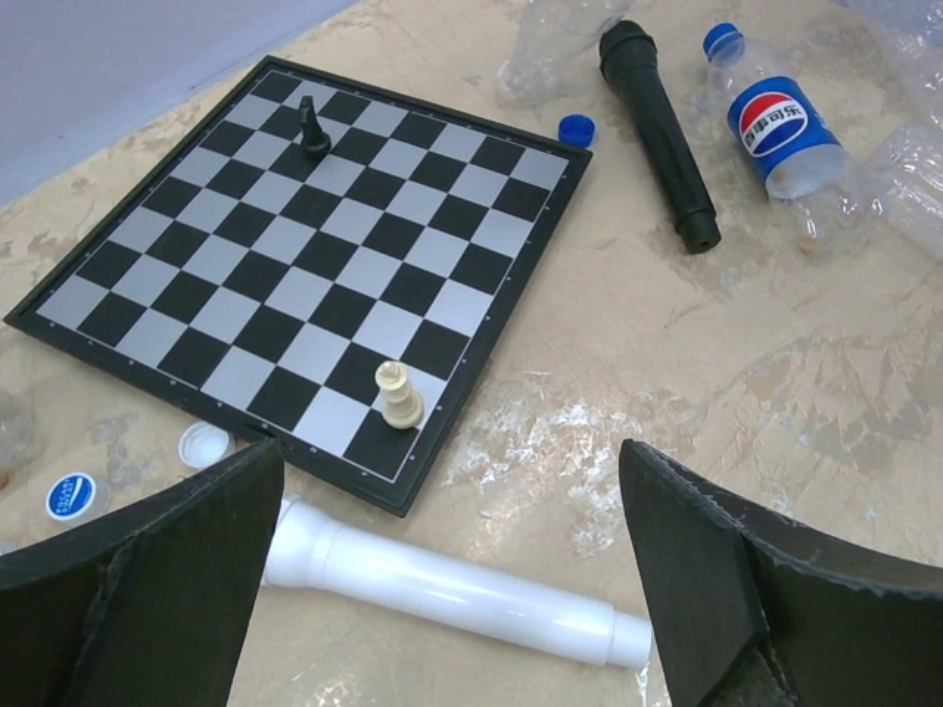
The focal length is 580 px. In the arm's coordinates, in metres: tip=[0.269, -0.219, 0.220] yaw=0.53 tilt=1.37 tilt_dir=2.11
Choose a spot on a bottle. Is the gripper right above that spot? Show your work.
Bottle: pixel (803, 165)
Going straight down, the gripper lands at: (479, 572)
Offset right in the image: about 0.237 m
Offset up in the image: about 0.270 m
Image right, in the arm's axes = (cos(yaw), sin(yaw)) = (cos(0.53), sin(0.53)) = (0.863, 0.506)
Image up, in the arm's axes = (-sin(yaw), cos(yaw)) = (-0.506, 0.863)
Move = offset right * image right + offset up * image up = 0.237 * (0.863, 0.506) + 0.270 * (-0.506, 0.863) = (0.068, 0.353) m
Target = tip + move = (0.269, -0.219) + (0.068, 0.353) = (0.337, 0.134) m
Length of the move = sqrt(0.068^2 + 0.353^2) = 0.359 m
Lined up (within 0.02 m)? 0.359 >= 0.02, so no
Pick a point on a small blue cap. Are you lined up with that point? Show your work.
Small blue cap: pixel (578, 128)
Going straight down, the gripper lands at: (479, 572)
Offset right in the image: about 0.085 m
Offset up in the image: about 0.353 m
Image right, in the arm's axes = (cos(yaw), sin(yaw)) = (cos(0.53), sin(0.53)) = (0.863, 0.506)
Image up, in the arm's axes = (-sin(yaw), cos(yaw)) = (-0.506, 0.863)
Move = offset right * image right + offset up * image up = 0.085 * (0.863, 0.506) + 0.353 * (-0.506, 0.863) = (-0.105, 0.348) m
Target = tip + move = (0.269, -0.219) + (-0.105, 0.348) = (0.164, 0.129) m
Length of the move = sqrt((-0.105)^2 + 0.348^2) = 0.363 m
Lined up (within 0.02 m)? 0.363 >= 0.02, so no
